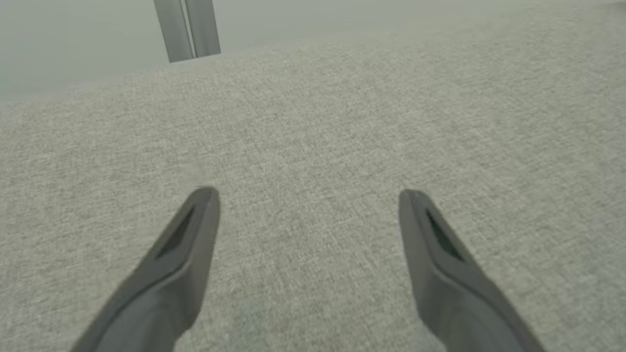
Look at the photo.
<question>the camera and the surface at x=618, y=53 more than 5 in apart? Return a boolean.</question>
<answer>true</answer>
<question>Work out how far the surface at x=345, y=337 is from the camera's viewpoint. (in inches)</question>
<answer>4.5</answer>
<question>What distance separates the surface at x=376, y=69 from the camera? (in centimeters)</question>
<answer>25.0</answer>
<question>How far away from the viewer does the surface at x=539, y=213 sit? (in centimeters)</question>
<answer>14.9</answer>
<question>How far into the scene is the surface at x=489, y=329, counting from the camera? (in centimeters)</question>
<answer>7.3</answer>
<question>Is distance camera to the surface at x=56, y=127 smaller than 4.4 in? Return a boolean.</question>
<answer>false</answer>
